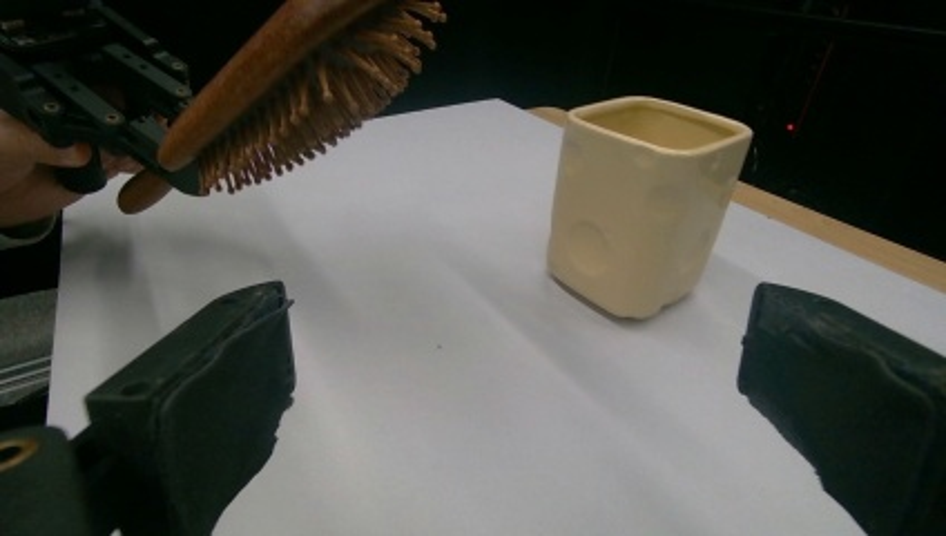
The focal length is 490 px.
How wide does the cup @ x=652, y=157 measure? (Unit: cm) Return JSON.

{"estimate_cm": 9.5}

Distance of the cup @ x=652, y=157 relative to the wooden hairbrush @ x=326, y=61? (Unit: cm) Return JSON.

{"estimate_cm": 15.2}

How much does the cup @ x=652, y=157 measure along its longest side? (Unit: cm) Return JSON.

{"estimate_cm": 13.3}

